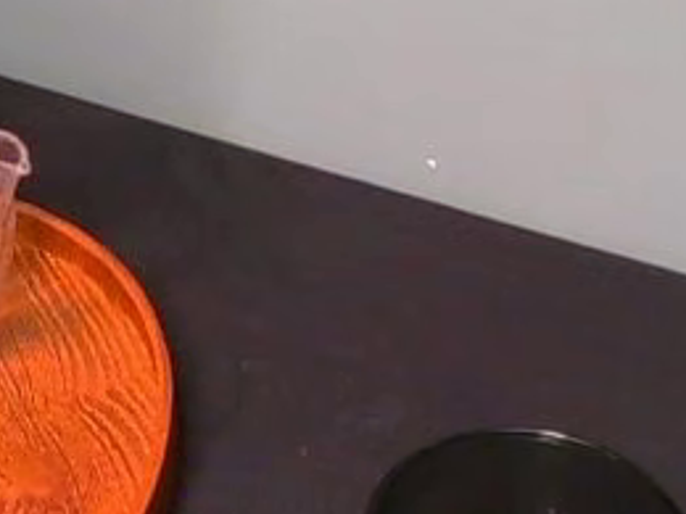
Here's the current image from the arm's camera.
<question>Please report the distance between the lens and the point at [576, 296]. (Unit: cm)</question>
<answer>roughly 38.7 centimeters</answer>
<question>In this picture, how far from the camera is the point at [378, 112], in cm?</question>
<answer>roughly 45.6 centimeters</answer>
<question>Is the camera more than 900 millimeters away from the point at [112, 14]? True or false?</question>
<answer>false</answer>
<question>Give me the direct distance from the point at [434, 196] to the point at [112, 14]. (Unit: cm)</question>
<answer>roughly 19.1 centimeters</answer>
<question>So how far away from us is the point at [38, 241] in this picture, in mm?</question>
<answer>roughly 412 millimeters</answer>
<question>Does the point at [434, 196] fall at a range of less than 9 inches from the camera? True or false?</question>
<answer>false</answer>
